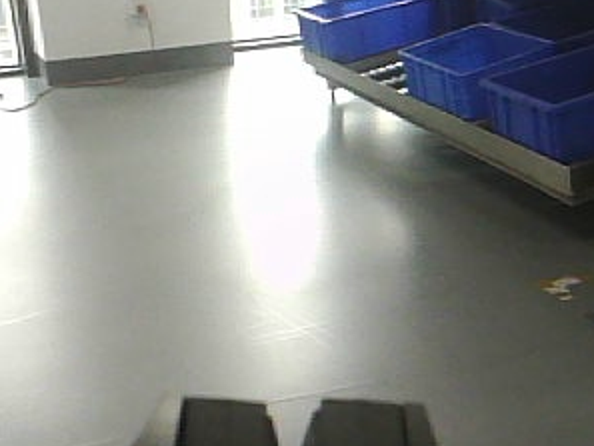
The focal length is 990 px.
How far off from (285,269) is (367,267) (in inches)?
7.87

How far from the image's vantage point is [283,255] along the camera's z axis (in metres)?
2.484

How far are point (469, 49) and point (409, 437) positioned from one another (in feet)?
10.805

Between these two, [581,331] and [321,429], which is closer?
[321,429]

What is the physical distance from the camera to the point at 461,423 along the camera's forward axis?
5.830ft

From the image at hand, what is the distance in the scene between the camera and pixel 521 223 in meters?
2.658

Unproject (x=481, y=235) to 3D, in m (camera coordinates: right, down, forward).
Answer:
(0.480, 0.031, 2.589)

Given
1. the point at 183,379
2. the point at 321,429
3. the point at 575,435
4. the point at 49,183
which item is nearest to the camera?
the point at 321,429

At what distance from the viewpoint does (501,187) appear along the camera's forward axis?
2908mm

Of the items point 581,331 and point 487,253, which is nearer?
point 581,331

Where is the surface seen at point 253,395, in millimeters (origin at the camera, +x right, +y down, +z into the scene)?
(-82, 327, 1865)

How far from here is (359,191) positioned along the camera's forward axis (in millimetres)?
2923

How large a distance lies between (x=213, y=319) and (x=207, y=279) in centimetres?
21.4

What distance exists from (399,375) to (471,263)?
0.581 meters

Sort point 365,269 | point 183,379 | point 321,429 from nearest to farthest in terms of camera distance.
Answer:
point 321,429
point 183,379
point 365,269

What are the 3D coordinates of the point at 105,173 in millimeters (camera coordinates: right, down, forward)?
(-614, -161, 3152)

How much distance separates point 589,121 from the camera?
98.54 inches

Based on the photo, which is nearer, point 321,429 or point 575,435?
point 321,429

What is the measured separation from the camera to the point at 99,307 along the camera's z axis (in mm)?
2241

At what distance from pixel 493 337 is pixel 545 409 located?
27.3cm

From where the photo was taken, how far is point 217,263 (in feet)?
8.061

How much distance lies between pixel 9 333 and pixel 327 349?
27.51 inches

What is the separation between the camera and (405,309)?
2.195 m
